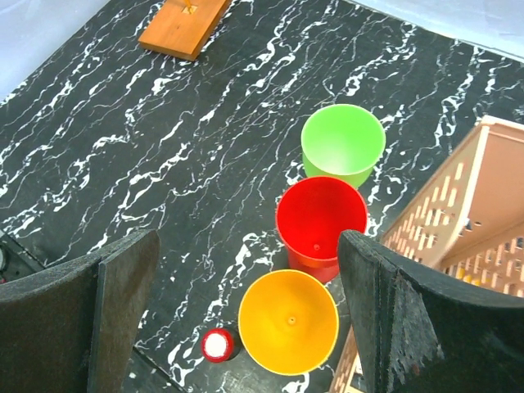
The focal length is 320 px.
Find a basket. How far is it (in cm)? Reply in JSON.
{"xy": [461, 227], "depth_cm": 17.5}
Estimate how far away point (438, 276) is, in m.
0.090
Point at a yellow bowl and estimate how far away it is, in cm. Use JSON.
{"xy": [288, 314], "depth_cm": 36.7}
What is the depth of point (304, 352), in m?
0.295
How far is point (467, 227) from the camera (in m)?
0.334
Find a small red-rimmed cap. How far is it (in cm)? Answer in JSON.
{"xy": [217, 343], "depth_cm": 34.6}
